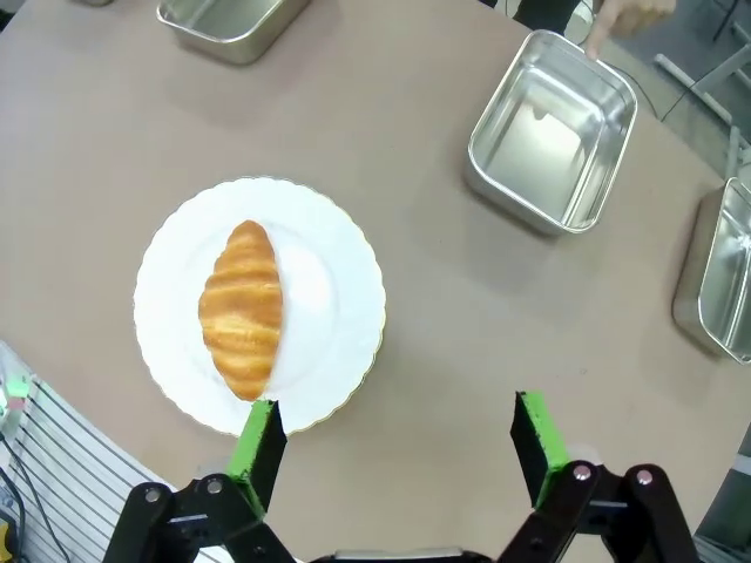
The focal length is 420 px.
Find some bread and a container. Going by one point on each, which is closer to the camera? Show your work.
Bread: at (242, 309), depth: about 31.2 cm
Container: at (552, 147), depth: about 37.8 cm
Depths: 31.2 < 37.8
Closer to the camera: bread
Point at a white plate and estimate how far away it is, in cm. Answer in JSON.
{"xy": [339, 352], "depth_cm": 34.9}
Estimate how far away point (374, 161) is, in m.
0.371
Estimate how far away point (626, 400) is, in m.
0.366
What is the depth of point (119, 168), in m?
0.361
